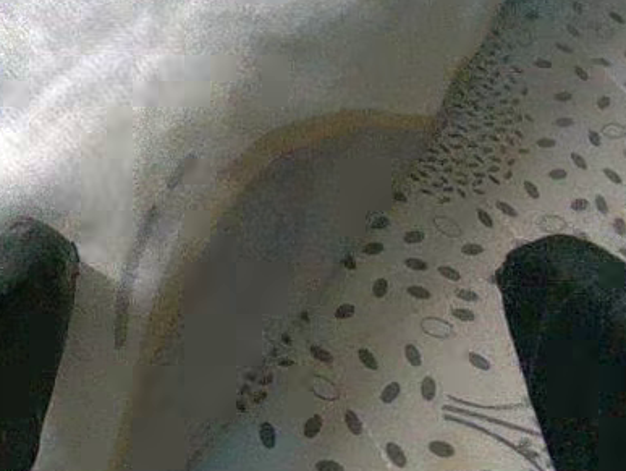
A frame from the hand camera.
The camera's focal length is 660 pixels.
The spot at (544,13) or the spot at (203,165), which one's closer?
The spot at (203,165)

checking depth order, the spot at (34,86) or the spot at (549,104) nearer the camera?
The spot at (34,86)

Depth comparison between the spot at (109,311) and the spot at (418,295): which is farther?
The spot at (418,295)

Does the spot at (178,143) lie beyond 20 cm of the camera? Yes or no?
No

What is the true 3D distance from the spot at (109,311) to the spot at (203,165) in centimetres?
3.3 cm

